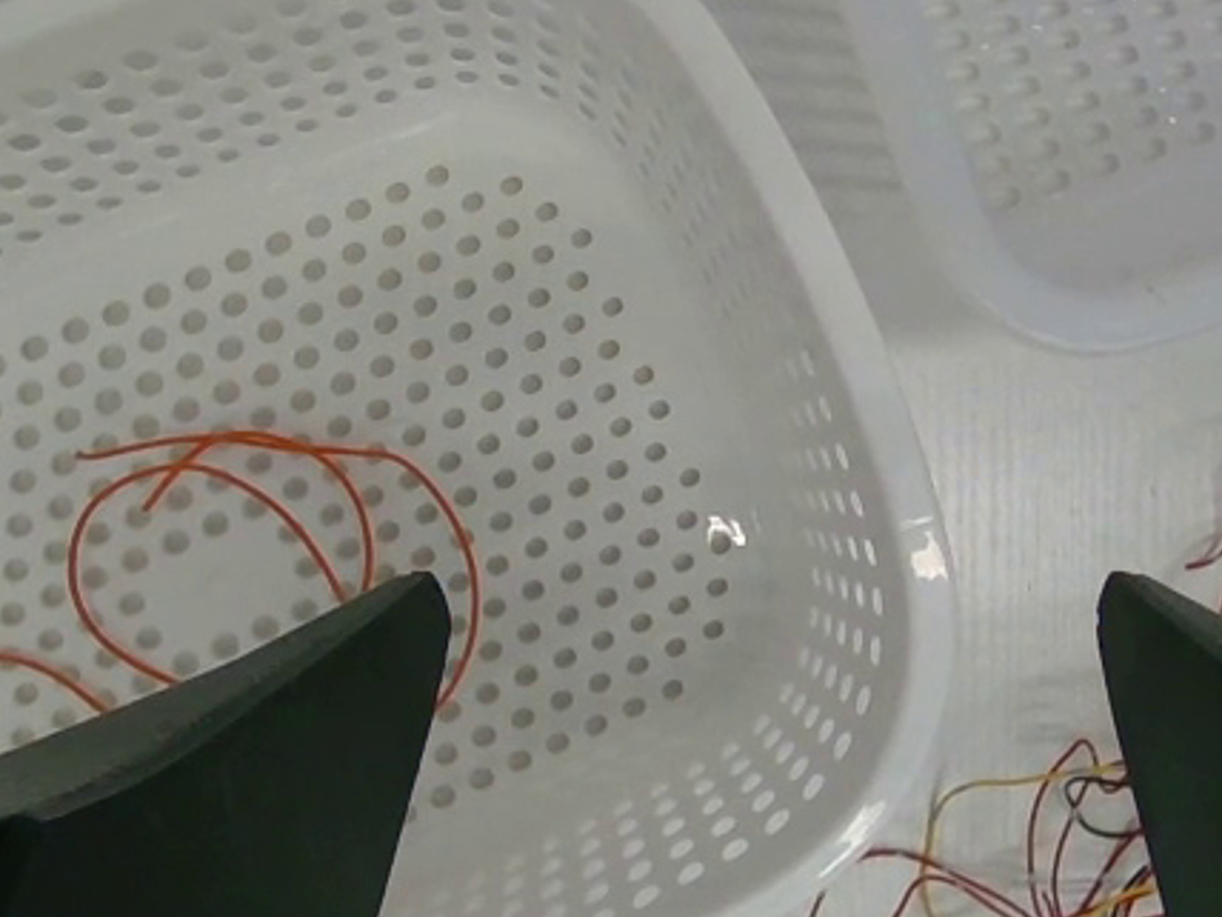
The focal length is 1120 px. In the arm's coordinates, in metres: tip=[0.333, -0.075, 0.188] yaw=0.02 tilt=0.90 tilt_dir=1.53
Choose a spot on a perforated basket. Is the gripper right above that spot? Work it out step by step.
Perforated basket: pixel (404, 167)
Where the gripper would land: (730, 541)
Gap right in the picture ≈ -0.092 m
Gap up in the picture ≈ 0.105 m
Picture right, in the arm's axes = (cos(yaw), sin(yaw)) = (cos(0.02), sin(0.02)) = (1.000, 0.020)
Picture up, in the arm's axes = (-sin(yaw), cos(yaw)) = (-0.020, 1.000)
Move = gap right * picture right + gap up * picture up = -0.092 * (1.000, 0.020) + 0.105 * (-0.020, 1.000) = (-0.094, 0.103) m
Goal = tip + move = (0.333, -0.075) + (-0.094, 0.103) = (0.239, 0.028) m
Distance to move = sqrt((-0.094)^2 + 0.103^2) = 0.139 m
Lined up (within 0.02 m)? 0.139 >= 0.02, so no
